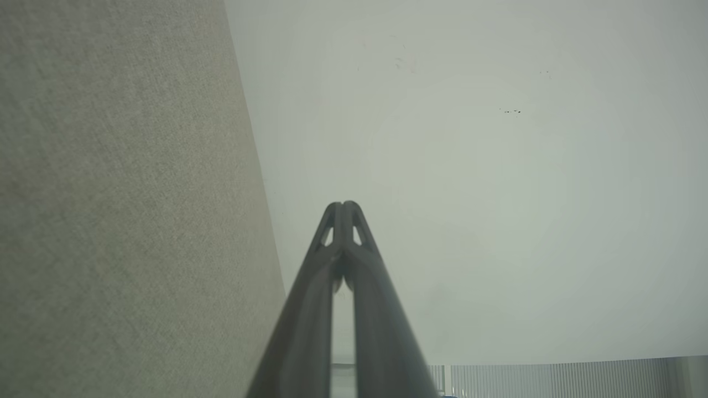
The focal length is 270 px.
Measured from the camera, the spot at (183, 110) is 22.2 centimetres away.
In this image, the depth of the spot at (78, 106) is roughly 13.4 centimetres.
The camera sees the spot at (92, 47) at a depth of 14.0 centimetres.
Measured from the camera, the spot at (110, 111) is 15.3 centimetres away.
